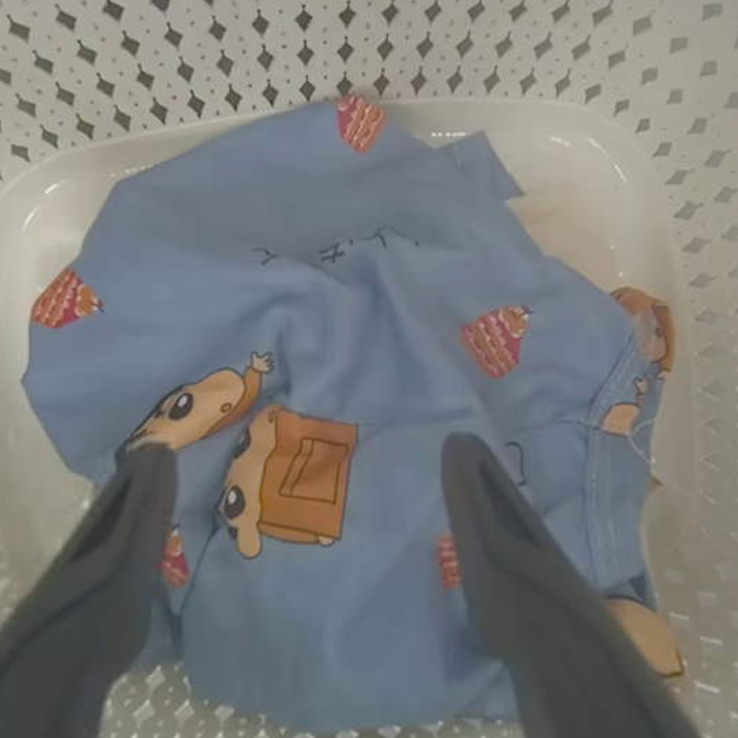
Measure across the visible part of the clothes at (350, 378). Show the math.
Physical size ~ 18.3 cm
Edge pixels: (329, 104), (378, 727)
Apparent size = sqrt((378 - 329)**2 + (727 - 104)**2) = 625 px
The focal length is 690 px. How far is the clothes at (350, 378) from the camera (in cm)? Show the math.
Distance from the camera = focal length * physical size / apparent size = 690 * 18.3 / 625 = 20.2 cm
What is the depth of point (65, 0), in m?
0.163
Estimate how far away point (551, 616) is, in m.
0.069
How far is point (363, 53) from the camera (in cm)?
20.4
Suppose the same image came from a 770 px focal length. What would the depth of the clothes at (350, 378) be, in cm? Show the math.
Distance from the camera = focal length * physical size / apparent size = 770 * 18.3 / 625 = 22.5 cm
